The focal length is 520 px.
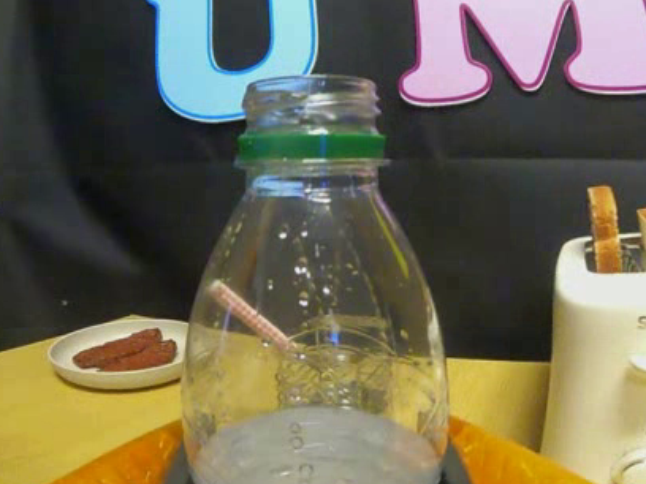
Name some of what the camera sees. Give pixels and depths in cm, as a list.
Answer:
- bottle (315, 380): 9.7 cm
- plate (117, 353): 55.7 cm

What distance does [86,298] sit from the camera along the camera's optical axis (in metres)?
0.904

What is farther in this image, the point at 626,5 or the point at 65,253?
the point at 65,253

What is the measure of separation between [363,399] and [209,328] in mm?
35

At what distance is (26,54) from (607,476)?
1192 mm

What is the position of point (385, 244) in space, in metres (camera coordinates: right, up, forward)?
(0.013, -0.001, 0.105)

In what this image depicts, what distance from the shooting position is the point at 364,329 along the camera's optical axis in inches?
3.90

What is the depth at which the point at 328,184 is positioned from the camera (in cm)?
10.2

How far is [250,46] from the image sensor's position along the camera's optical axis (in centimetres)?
66.4

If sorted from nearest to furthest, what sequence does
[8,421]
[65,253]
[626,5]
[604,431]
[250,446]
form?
[250,446]
[604,431]
[8,421]
[626,5]
[65,253]

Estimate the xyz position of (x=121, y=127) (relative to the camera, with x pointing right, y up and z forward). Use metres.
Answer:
(-0.335, 0.214, 0.793)

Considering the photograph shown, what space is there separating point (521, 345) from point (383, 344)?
52.7 centimetres

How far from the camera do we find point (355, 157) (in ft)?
0.333

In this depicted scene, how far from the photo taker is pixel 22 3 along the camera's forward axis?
35.24 inches

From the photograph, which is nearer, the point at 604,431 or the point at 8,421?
the point at 604,431

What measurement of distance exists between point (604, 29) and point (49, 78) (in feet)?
3.096

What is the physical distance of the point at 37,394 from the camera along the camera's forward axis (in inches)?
17.96

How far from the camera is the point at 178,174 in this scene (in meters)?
0.752
